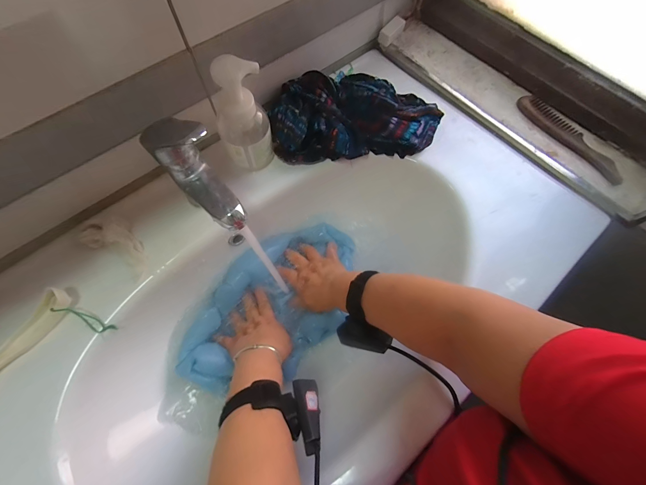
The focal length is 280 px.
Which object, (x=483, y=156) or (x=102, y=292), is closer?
(x=102, y=292)

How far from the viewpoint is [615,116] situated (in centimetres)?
41.1

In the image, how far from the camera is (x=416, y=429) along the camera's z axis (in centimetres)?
31.1

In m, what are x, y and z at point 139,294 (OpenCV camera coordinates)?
(-0.241, 0.068, 0.367)

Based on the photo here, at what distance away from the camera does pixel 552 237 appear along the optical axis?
39.2cm

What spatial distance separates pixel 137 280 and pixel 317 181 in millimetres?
320

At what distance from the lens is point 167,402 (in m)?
0.394

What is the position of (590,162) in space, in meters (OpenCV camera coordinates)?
(0.400, -0.119, 0.420)

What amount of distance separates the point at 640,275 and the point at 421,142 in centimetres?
37.4

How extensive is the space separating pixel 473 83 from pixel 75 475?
76.1cm

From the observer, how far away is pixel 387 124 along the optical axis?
41.2 cm

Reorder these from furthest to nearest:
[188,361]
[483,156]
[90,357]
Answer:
1. [483,156]
2. [188,361]
3. [90,357]

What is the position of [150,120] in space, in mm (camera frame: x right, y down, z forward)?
(-216, -153, 351)

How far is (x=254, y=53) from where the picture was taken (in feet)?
1.283

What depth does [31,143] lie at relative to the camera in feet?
0.988

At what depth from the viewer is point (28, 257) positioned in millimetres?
363

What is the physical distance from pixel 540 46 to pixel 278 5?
0.393 metres

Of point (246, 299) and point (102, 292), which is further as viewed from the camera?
point (246, 299)

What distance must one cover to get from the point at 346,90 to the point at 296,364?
41.8 centimetres

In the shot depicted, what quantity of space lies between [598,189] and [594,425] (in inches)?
15.98

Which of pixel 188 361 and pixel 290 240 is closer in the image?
pixel 188 361

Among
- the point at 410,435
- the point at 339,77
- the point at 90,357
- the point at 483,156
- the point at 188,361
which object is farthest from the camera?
the point at 339,77

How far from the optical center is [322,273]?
1.457ft
